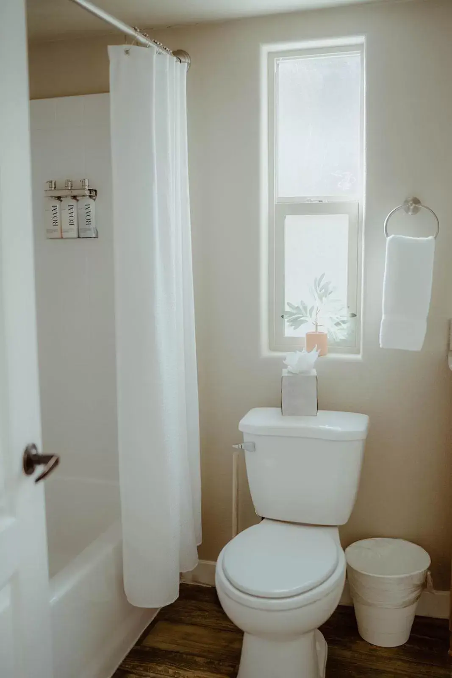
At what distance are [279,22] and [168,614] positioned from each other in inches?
90.1

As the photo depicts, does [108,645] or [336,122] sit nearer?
[108,645]

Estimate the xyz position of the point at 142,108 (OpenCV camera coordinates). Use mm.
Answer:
(-260, -717, 1804)

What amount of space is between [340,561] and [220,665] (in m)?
0.59

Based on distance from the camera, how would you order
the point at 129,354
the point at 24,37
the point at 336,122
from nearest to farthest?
the point at 24,37
the point at 129,354
the point at 336,122

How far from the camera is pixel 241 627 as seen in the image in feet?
5.45

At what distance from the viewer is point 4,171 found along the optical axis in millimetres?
1161

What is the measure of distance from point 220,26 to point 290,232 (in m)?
0.82

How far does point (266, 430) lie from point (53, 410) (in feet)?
3.46

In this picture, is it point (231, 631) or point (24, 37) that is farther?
point (231, 631)

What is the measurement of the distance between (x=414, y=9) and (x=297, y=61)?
0.46 metres

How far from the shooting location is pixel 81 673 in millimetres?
1749

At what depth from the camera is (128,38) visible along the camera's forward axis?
2250 millimetres

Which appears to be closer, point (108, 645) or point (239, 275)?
point (108, 645)

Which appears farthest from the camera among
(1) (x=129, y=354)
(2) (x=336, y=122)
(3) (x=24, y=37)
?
(2) (x=336, y=122)

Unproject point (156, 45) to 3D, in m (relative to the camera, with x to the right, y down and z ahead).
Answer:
(-0.23, -0.97, 1.91)

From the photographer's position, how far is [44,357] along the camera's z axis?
2.55 m

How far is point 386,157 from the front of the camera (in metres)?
2.10

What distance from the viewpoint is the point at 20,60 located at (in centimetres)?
119

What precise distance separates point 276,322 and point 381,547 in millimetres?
961

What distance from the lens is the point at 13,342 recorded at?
121 centimetres

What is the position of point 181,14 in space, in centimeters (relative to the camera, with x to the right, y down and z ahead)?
(-16, -118, 211)

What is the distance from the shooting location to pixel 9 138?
1.17 meters
